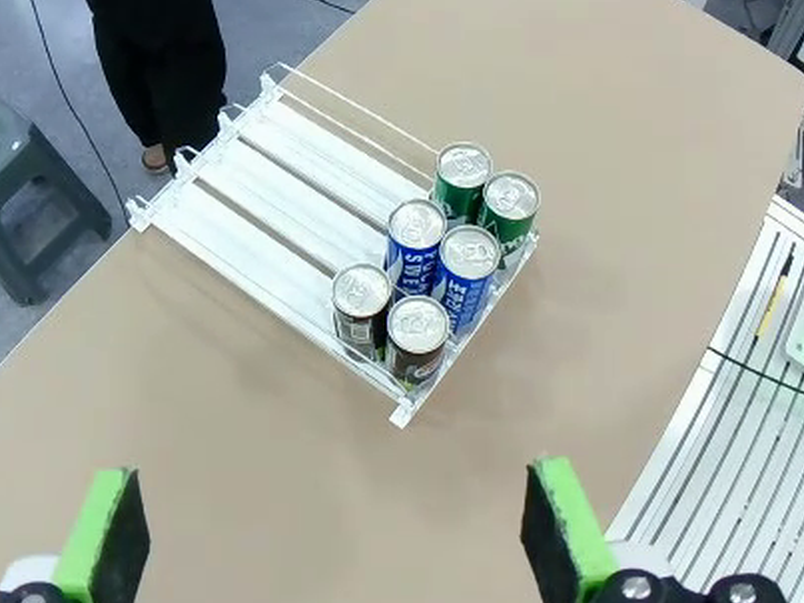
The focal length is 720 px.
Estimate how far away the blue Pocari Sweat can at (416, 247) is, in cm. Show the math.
Physical size ≈ 4.3 cm
Endpoints: (388, 245), (438, 249)
Size in the image = sqrt((438 - 388)^2 + (249 - 245)^2) = 50 px
Distance = focal length * physical size / size in the image = 720 * 4.3 / 50 = 61.9 cm
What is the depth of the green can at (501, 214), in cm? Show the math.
Physical size ≈ 4.9 cm
Endpoints: (481, 209), (533, 222)
Size in the image = sqrt((533 - 481)^2 + (222 - 209)^2) = 54 px
Distance = focal length * physical size / size in the image = 720 * 4.9 / 54 = 65.3 cm
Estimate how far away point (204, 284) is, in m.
0.756
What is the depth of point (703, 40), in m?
0.905
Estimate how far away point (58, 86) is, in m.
2.107
